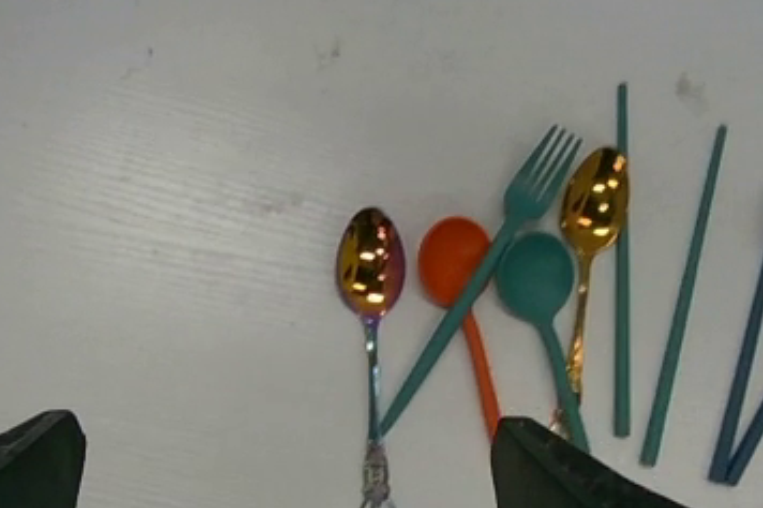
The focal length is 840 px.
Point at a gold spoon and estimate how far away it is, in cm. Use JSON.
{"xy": [599, 185], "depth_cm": 41.6}
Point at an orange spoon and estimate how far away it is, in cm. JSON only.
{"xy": [457, 243], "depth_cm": 41.0}
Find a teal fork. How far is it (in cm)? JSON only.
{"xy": [536, 183], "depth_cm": 42.9}
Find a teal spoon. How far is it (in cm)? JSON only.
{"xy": [536, 264], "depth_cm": 41.6}
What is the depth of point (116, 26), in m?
0.426
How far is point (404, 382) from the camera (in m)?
0.415
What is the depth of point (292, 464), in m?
0.406
